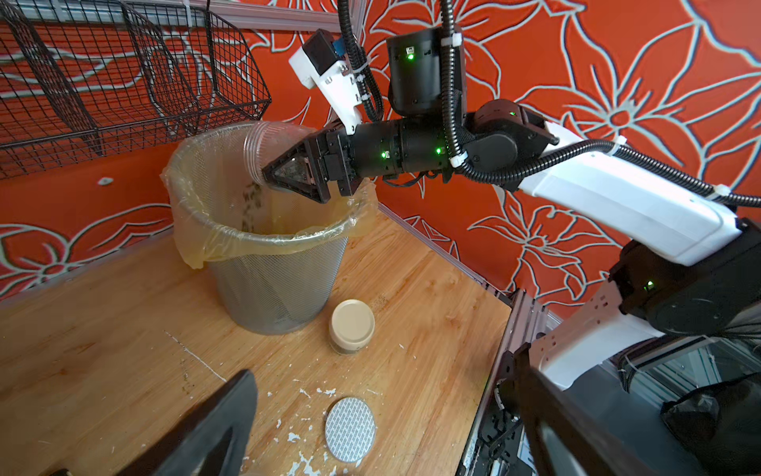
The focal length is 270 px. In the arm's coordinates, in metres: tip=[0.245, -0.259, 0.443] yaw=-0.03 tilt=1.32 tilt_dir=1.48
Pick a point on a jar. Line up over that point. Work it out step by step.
Jar: pixel (267, 138)
Going straight down, the gripper lands: below the picture
Gap right in the picture ~ -0.169 m
Gap up in the picture ~ 0.393 m
Picture right, in the arm's axes = (cos(yaw), sin(yaw)) = (cos(-0.03), sin(-0.03)) = (1.000, -0.030)
Picture up, in the arm's axes = (-sin(yaw), cos(yaw)) = (0.030, 1.000)
Move = gap right * picture right + gap up * picture up = -0.169 * (1.000, -0.030) + 0.393 * (0.030, 1.000) = (-0.157, 0.398) m
Goal = tip + move = (0.245, -0.259) + (-0.157, 0.398) = (0.088, 0.139) m
Distance to move = sqrt((-0.157)**2 + 0.398**2) = 0.428 m
Lined up to begin with (within 0.02 m)? 0.428 >= 0.02, so no
